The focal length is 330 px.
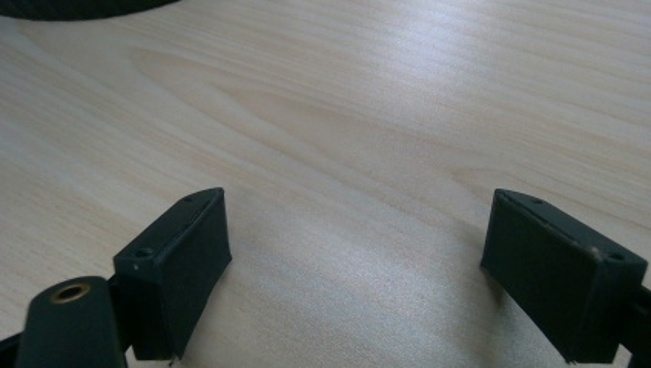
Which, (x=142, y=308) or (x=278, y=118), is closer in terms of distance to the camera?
(x=142, y=308)

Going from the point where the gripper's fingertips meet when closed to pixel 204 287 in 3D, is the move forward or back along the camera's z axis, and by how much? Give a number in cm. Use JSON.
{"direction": "back", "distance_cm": 3.7}

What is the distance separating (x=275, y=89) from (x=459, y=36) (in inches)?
3.49

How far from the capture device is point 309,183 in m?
0.12

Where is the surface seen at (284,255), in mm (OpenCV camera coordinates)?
(-13, 22, 104)

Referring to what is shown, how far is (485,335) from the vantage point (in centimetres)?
9.3

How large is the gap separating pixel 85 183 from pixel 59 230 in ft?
0.06

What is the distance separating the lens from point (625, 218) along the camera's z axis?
111mm

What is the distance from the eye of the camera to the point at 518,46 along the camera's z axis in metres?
0.15

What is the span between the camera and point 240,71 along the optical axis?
14.2 cm

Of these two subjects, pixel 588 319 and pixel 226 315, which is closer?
pixel 588 319

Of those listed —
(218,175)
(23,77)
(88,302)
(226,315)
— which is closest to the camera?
(88,302)

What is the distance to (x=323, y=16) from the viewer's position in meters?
0.16

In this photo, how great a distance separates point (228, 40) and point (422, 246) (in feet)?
0.40

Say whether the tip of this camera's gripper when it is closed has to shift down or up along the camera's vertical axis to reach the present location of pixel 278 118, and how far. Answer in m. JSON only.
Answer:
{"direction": "up", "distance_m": 0.032}

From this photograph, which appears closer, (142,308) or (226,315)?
(142,308)

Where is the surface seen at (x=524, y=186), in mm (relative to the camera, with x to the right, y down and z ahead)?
(70, 1, 116)

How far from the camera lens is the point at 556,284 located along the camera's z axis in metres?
0.07

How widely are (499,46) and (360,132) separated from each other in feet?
0.27

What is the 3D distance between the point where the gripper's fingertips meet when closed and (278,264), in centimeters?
3.1

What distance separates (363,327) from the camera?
94 mm

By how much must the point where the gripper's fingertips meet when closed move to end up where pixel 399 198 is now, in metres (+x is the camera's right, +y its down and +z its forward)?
(0.017, -0.002, 0.001)

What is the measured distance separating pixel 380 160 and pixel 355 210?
22mm

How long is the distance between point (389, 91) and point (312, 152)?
43 mm

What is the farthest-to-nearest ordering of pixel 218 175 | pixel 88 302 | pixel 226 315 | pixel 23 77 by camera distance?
pixel 23 77 → pixel 218 175 → pixel 226 315 → pixel 88 302

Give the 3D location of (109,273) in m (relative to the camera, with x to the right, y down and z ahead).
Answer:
(-0.065, 0.027, 0.100)

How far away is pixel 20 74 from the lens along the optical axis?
5.55 inches
